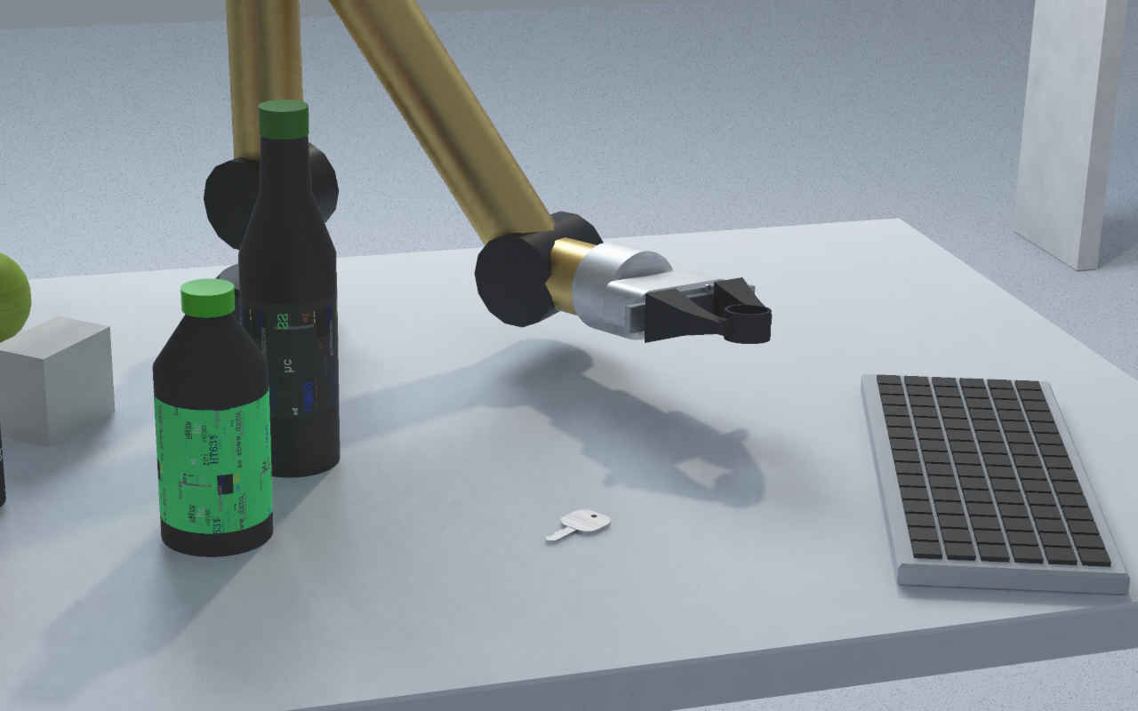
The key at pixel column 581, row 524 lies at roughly 1.3 metres from the camera.
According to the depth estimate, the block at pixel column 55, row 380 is 1.4 metres from the camera.
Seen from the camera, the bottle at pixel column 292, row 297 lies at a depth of 1.3 metres.
